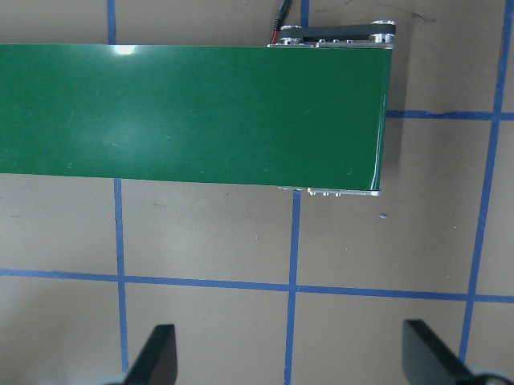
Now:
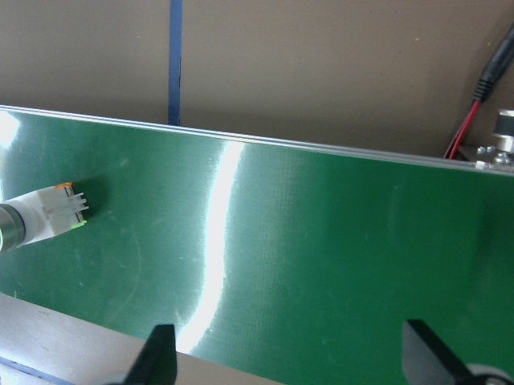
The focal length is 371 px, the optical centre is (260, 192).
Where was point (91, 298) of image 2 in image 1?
[69, 161]
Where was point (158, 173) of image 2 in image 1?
[110, 71]
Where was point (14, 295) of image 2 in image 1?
[10, 173]
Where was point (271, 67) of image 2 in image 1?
[169, 20]
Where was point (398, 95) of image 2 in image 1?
[239, 31]
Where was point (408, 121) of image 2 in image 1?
[246, 44]
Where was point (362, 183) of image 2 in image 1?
[218, 61]
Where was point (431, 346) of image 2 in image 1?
on the gripper
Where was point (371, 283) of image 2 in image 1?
[230, 113]
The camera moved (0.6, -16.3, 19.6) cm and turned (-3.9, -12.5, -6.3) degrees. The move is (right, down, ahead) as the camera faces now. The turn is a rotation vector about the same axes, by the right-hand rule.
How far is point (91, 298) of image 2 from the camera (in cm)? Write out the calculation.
Same point in image 1: (69, 161)
Lens distortion: small
Corrected for the turn = (69, 161) rotated by (3.9, 12.5, 6.3) degrees = (166, 124)
Disparity in y = 124 - 298 = -174 px
Pixels from centre = 124 - 192 = -68 px
Depth = (focal length * move down - pixels from centre * move ahead) / disparity = (371 * (-16.3) - (-68) * 19.6) / (-174) = (-6047.3 - (-1332.8)) / (-174) = -4714.5 / (-174) = 27.1 cm
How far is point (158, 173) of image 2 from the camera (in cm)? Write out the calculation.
Same point in image 1: (110, 71)
Lens distortion: small
Corrected for the turn = (110, 71) rotated by (3.9, 12.5, 6.3) degrees = (210, 39)
Disparity in y = 39 - 173 = -134 px
Pixels from centre = 39 - 192 = -153 px
Depth = (focal length * move down - pixels from centre * move ahead) / disparity = (371 * (-16.3) - (-153) * 19.6) / (-134) = (-6047.3 - (-2998.8)) / (-134) = -3048.5 / (-134) = 22.8 cm
